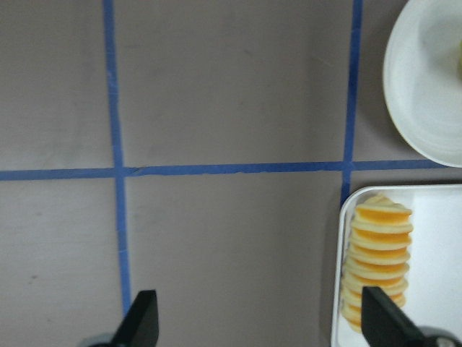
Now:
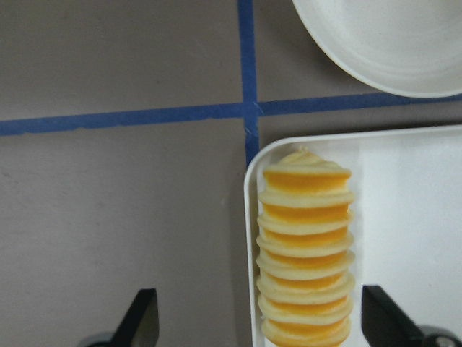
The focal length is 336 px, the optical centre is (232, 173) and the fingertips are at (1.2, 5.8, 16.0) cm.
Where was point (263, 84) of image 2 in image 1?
[357, 150]
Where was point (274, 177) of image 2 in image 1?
[365, 212]
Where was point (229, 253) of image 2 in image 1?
[322, 260]
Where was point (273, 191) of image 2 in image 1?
[363, 221]
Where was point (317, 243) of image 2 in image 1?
[390, 256]
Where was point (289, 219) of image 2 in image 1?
[373, 239]
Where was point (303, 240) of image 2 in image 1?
[381, 253]
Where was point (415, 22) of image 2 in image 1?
[455, 117]
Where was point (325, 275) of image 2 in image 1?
[392, 277]
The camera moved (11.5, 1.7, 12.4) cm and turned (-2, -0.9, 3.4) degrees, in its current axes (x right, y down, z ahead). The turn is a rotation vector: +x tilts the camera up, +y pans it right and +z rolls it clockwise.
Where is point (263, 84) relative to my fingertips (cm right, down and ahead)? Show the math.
Match in image 1: (357, 150)
Lens distortion: small
Corrected for the turn = (357, 150) rotated by (2, 0.9, -3.4) degrees = (362, 130)
Parallax in x = 362 − 263 = 99 px
Pixels from centre = 362 − 232 = 130 px
Depth = (focal length × move right − pixels from centre × move ahead) ÷ parallax = (336 × 11.5 − 130 × 12.4) ÷ 99 = (3864 − 1612) ÷ 99 = 2252 ÷ 99 = 22.7 cm
Right of the camera = (x − centre x) × depth ÷ focal length = (263 − 232) × 22.7 ÷ 336 = 2.1 cm
Down from the camera = (y − centre y) × depth ÷ focal length = (84 − 173) × 22.7 ÷ 336 = -6.0 cm
From the fingertips = (right, down, depth) − fingertips = (2.1, -6.0, 22.7) − (1.2, 5.8, 16.0) = (0.9, -11.8, 6.7) cm
Between the fingers? no
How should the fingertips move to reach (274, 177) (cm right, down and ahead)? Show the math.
Match in image 1: (365, 212)
Lens distortion: small
Corrected for the turn = (365, 212) rotated by (2, 0.9, -3.4) degrees = (372, 192)
Parallax in x = 372 − 274 = 98 px
Pixels from centre = 372 − 232 = 140 px
Depth = (focal length × move right − pixels from centre × move ahead) ÷ parallax = (336 × 11.5 − 140 × 12.4) ÷ 98 = (3864 − 1736) ÷ 98 = 2128 ÷ 98 = 21.7 cm
Right of the camera = (x − centre x) × depth ÷ focal length = (274 − 232) × 21.7 ÷ 336 = 2.7 cm
Down from the camera = (y − centre y) × depth ÷ focal length = (177 − 173) × 21.7 ÷ 336 = 0.3 cm
From the fingertips = (right, down, depth) − fingertips = (2.7, 0.3, 21.7) − (1.2, 5.8, 16.0) = (1.5, -5.5, 5.7) cm
Between the fingers? no
